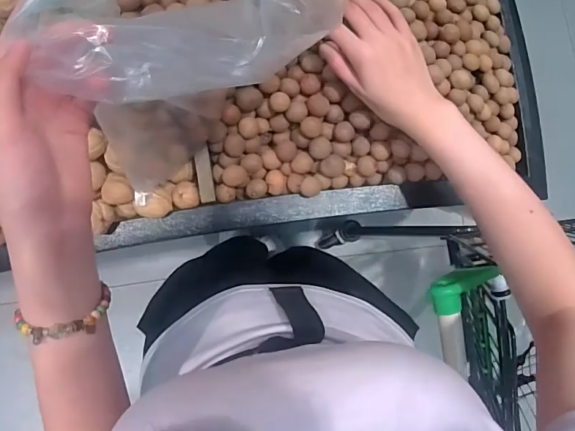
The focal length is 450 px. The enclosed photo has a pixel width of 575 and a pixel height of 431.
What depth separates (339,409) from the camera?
0.203 m

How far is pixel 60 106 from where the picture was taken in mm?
223

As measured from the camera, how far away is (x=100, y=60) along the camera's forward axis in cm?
19.3

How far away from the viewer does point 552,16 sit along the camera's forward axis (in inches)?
56.33

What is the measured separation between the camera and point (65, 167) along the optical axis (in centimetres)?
22.1

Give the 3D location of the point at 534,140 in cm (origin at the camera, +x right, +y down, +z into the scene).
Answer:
(29.9, -10.5, 49.0)

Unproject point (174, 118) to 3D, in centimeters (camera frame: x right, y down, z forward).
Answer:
(-10.0, -9.1, 39.6)

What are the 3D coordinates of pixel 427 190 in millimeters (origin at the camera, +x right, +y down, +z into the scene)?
(164, -34, 517)

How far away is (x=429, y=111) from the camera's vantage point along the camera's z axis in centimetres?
38.2

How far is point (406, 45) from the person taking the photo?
1.268 ft

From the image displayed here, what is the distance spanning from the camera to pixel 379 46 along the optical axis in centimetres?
38.3

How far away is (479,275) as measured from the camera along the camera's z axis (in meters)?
0.456
